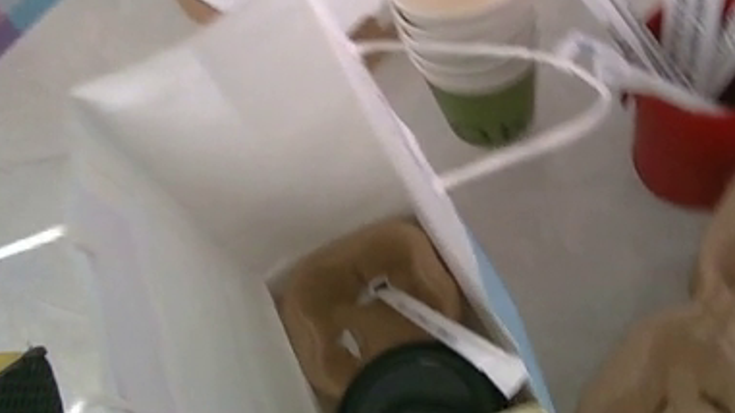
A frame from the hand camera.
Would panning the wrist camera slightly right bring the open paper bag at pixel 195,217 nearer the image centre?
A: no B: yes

A: no

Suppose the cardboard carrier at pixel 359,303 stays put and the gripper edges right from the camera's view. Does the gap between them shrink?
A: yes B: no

B: no

